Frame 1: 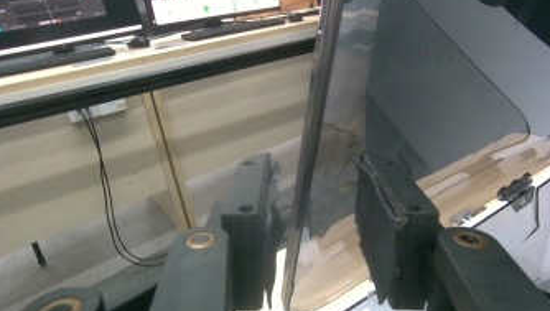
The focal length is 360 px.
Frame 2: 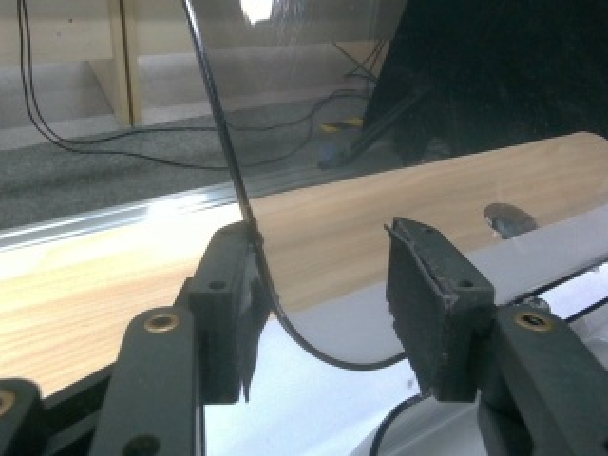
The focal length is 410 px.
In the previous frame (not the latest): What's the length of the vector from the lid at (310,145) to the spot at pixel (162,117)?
Around 49.6 inches, point to point.
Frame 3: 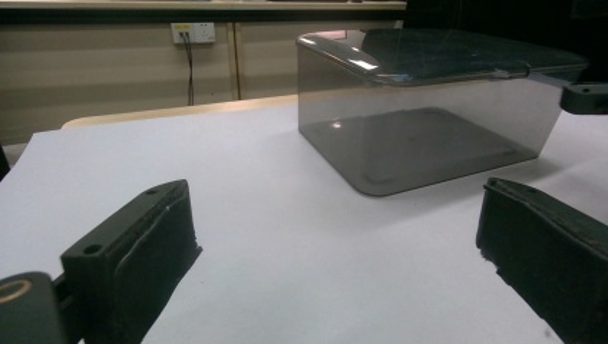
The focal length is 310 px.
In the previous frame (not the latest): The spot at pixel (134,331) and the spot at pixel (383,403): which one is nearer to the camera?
The spot at pixel (134,331) is closest.
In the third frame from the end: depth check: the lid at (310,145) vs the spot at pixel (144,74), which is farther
It's the spot at pixel (144,74).
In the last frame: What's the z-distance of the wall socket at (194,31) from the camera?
50.8 inches from the camera.
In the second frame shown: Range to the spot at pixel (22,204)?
Roughly 40.4 inches.
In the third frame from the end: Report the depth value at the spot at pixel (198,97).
Somewhere near 52.7 inches.
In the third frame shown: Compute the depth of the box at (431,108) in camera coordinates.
Looks like 8.9 inches.
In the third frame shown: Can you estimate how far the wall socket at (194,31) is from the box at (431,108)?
Roughly 51.7 inches.
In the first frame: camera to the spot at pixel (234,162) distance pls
Its depth is about 60.0 inches.
